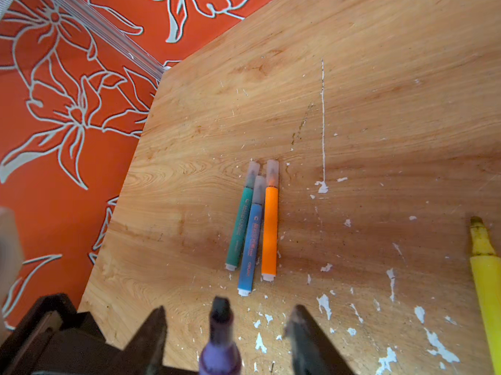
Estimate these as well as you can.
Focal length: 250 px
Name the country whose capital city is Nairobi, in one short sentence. Nairobi is the capital of Kenya.
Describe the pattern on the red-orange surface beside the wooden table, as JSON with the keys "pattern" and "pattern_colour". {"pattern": "outlined flowers", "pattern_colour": "white"}
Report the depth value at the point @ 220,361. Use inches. It's about 3.1 inches away.
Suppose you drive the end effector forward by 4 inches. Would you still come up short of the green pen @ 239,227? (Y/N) Y.
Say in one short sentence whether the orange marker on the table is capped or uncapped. The orange marker is capped.
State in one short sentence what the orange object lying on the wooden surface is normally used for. It is a marker pen, normally used for drawing, writing or colouring.
